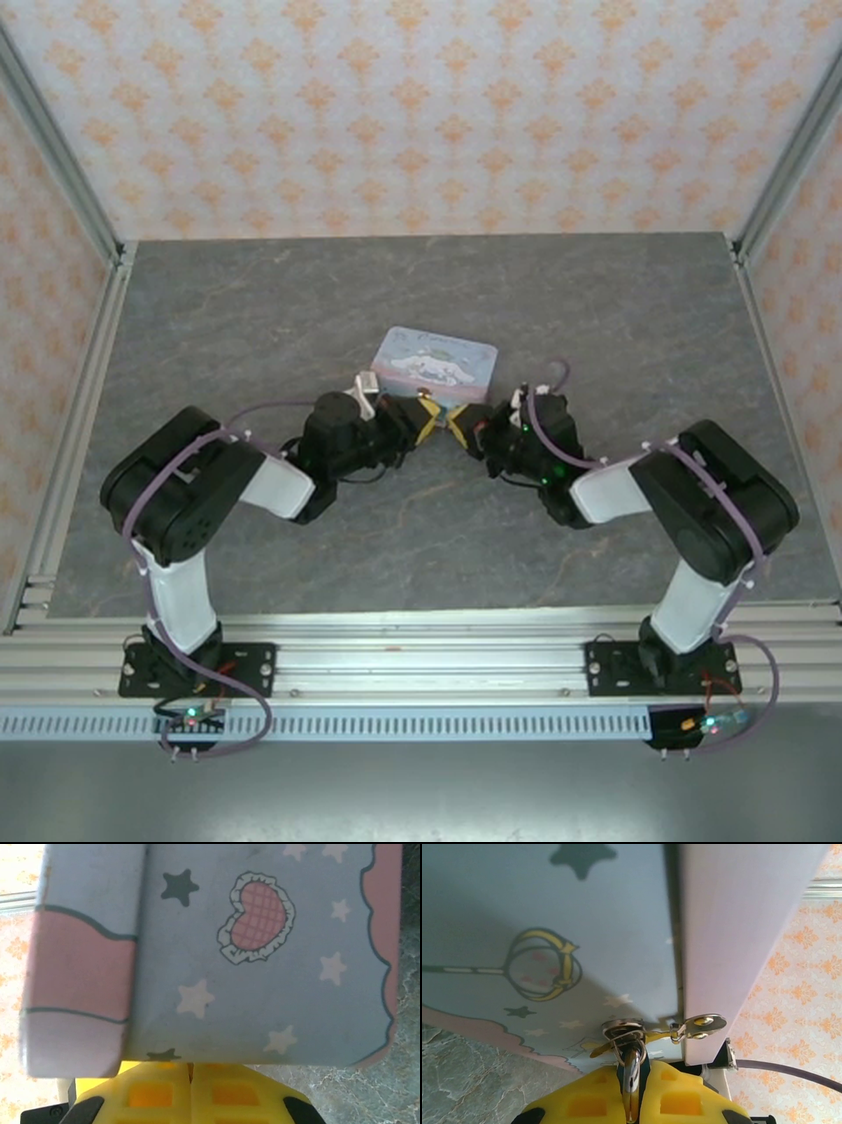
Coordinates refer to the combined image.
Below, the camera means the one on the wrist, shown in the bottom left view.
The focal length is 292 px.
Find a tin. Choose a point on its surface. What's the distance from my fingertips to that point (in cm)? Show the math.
Where the fingertips would meet: pixel (194, 1064), depth ≈ 9.3 cm
Tin: pixel (249, 965), depth ≈ 5.7 cm
Ahead = object depth − fingertip depth = 5.7 − 9.3 = -3.6 cm
Right of the fingertips ≈ 1.1 cm
Down from the fingertips ≈ -3.3 cm
Straight-line distance = √(ahead² + right² + down²) = √((-3.6)² + 1.1² + (-3.3)²) = 5.0 cm
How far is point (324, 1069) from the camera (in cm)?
14.4
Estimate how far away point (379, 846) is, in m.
0.062
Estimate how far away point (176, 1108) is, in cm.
6.0
